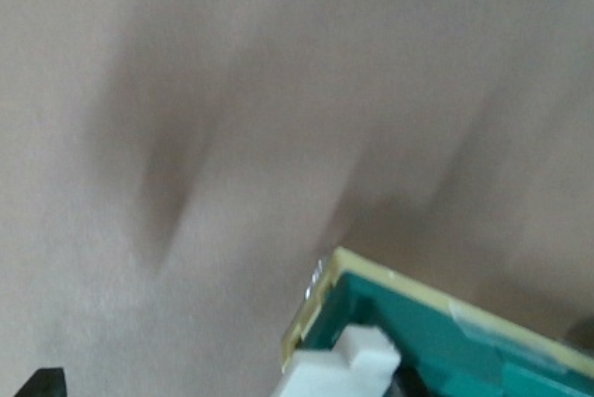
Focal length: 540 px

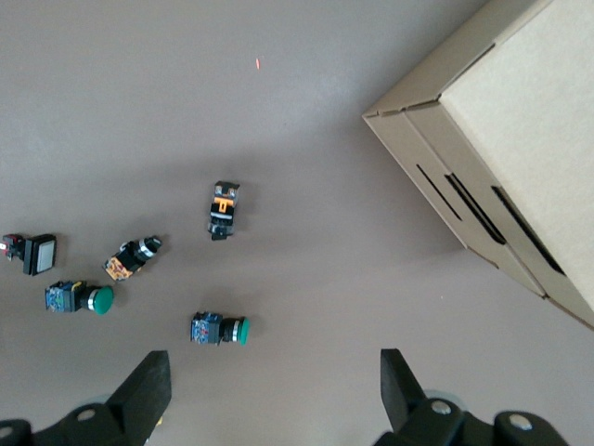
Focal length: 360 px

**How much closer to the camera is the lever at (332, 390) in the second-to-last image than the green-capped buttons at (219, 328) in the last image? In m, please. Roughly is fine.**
0.35 meters

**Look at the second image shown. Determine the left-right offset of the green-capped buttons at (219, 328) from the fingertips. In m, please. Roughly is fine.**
0.10 meters left

